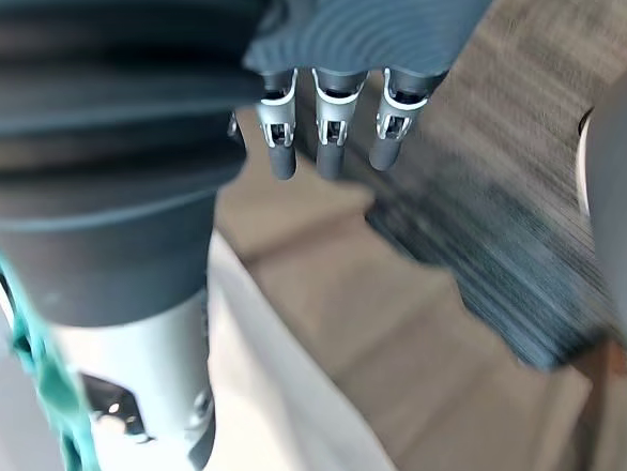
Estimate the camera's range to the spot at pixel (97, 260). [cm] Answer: about 5.6 cm
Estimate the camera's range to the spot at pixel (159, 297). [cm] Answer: about 6.5 cm
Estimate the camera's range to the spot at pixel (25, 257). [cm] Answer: about 5.3 cm
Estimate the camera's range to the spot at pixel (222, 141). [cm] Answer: about 6.2 cm
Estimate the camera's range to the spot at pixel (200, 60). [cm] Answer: about 5.2 cm
